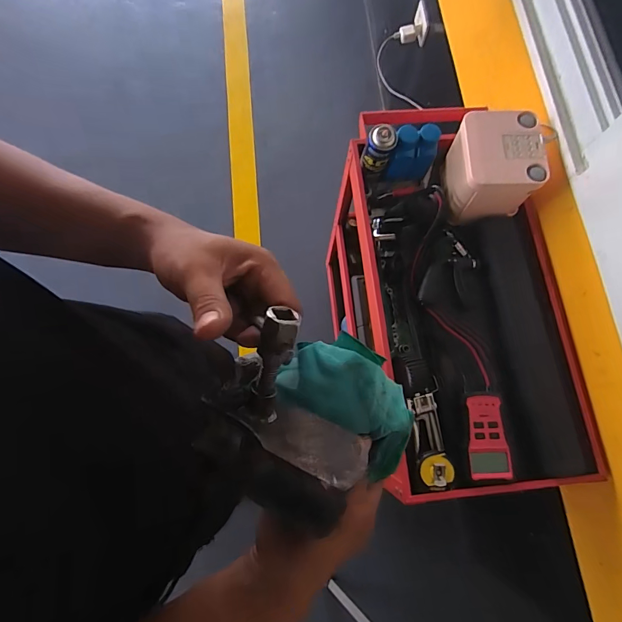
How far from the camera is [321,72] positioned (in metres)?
1.782

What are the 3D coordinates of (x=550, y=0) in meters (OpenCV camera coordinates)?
(0.502, -0.650, 0.802)

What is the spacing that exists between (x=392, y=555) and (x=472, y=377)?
81.2 centimetres

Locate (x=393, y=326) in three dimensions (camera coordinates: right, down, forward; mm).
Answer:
(158, 29, 733)

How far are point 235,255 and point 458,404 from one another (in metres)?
0.536

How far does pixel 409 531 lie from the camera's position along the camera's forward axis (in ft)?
3.897

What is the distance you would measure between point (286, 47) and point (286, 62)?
3.61 inches

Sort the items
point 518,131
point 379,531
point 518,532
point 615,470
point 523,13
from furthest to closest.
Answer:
point 379,531
point 518,532
point 523,13
point 518,131
point 615,470

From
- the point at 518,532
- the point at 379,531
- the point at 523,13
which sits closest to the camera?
the point at 523,13

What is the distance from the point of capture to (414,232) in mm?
725

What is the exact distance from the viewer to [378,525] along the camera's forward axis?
1233 mm

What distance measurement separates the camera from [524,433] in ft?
2.314

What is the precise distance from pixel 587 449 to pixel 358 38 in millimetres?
1924

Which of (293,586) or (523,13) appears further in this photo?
(523,13)

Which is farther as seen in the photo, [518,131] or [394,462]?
[518,131]

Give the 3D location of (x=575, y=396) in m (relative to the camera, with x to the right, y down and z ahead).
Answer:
(0.464, 0.150, 0.670)

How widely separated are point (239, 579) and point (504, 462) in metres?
0.499

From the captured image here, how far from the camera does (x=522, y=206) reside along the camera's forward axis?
736mm

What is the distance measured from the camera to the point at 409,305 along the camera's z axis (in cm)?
73.7

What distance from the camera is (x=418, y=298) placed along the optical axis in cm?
71.4

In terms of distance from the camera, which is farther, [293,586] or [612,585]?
[612,585]

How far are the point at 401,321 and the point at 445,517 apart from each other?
751 mm

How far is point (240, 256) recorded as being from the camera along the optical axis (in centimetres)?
26.4
